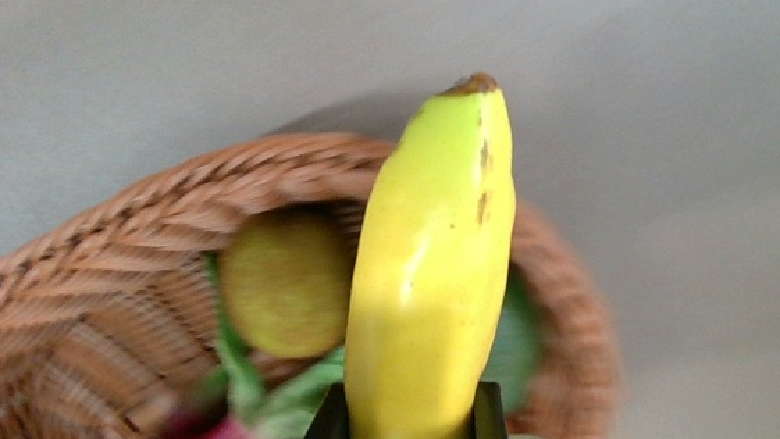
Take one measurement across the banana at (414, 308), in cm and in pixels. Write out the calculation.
Actual size ≈ 4.0 cm
Opposite edges: (351, 299), (497, 320)
Size in pixels = √((497 − 351)² + (320 − 299)²) = 148 px
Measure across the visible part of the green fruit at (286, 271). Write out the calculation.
Actual size ≈ 6.5 cm
Opposite edges: (286, 209), (286, 357)
Size in pixels = 357 − 209 = 148 px
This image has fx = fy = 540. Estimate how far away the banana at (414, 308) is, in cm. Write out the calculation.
Depth = focal length × actual size / size in pixels = 540 × 4.0 / 148 = 14.6 cm
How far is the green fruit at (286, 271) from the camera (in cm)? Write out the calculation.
Depth = focal length × actual size / size in pixels = 540 × 6.5 / 148 = 23.7 cm
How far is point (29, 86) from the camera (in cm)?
24.9
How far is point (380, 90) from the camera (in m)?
0.257
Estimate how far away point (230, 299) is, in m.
0.226
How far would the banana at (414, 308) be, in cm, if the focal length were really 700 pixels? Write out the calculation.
Depth = focal length × actual size / size in pixels = 700 × 4.0 / 148 = 18.9 cm
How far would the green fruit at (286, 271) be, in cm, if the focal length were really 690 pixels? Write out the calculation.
Depth = focal length × actual size / size in pixels = 690 × 6.5 / 148 = 30.3 cm
